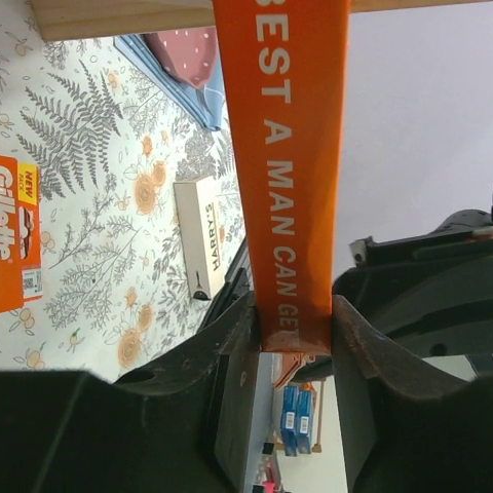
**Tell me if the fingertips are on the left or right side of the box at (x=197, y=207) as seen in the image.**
right

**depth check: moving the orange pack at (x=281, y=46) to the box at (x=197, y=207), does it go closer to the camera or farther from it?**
farther

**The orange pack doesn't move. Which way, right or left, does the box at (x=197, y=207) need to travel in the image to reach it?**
right

